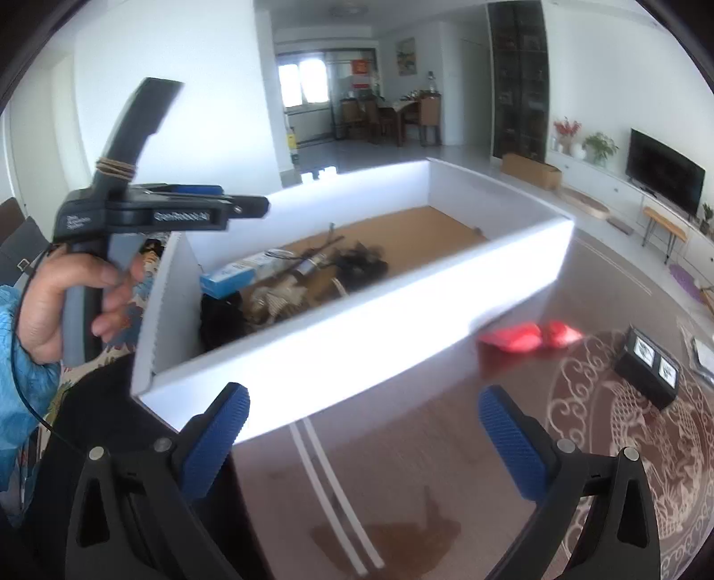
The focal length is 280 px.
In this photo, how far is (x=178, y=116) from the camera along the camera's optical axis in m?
1.136

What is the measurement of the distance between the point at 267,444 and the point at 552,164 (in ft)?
10.823

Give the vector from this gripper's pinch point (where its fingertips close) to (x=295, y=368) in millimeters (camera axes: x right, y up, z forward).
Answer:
(-47, -6, 52)

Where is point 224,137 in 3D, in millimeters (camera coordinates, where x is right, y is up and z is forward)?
(-911, 1115, 1392)

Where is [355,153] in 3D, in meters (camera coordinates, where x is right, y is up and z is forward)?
(-0.091, 2.139, 3.424)

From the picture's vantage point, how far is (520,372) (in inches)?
9.11

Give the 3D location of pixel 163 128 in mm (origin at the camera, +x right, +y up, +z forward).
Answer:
(-1259, 1127, 1114)

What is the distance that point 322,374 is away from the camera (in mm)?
199

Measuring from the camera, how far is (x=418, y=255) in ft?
1.265

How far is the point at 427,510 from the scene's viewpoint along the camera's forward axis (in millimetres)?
154

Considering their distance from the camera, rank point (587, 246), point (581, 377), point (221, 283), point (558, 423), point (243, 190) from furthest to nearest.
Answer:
point (243, 190) > point (587, 246) > point (221, 283) > point (581, 377) > point (558, 423)

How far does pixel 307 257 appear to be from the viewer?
0.370 metres

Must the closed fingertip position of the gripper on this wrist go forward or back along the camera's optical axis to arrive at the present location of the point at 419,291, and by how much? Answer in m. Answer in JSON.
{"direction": "forward", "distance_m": 0.065}

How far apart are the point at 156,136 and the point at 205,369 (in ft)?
6.253

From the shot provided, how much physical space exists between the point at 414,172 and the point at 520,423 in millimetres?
486

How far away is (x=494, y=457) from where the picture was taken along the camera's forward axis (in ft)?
0.580

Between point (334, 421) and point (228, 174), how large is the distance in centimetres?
190.0

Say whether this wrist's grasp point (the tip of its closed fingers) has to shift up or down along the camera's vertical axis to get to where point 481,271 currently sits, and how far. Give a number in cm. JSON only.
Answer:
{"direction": "up", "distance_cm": 6.7}

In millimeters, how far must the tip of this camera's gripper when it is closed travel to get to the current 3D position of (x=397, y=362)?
117

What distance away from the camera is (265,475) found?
18.1 cm

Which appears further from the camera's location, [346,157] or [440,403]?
[346,157]

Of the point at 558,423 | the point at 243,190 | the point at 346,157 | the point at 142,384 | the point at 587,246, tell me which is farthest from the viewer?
the point at 346,157

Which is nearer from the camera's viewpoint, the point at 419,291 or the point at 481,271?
the point at 419,291

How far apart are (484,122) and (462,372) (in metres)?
4.779

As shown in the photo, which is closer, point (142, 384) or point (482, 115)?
point (142, 384)

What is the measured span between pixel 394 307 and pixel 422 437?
0.354 ft

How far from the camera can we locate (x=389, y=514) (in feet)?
0.510
